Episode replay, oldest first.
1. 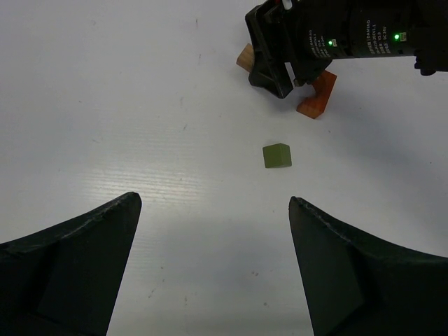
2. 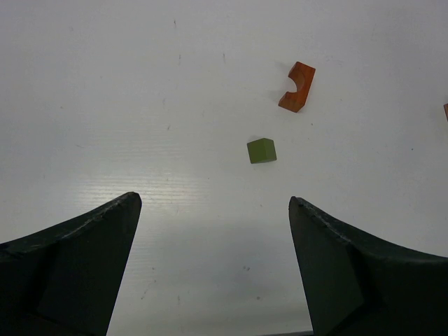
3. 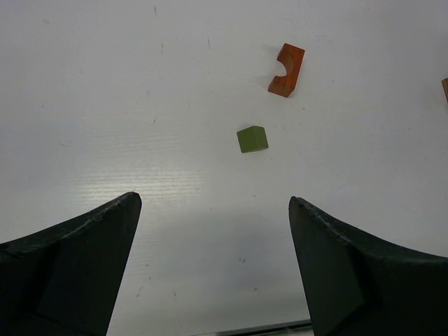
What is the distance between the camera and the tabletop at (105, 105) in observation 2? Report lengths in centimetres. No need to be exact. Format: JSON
{"estimate_cm": 36}
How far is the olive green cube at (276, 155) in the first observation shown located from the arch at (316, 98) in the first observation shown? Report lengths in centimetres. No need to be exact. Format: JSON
{"estimate_cm": 10}
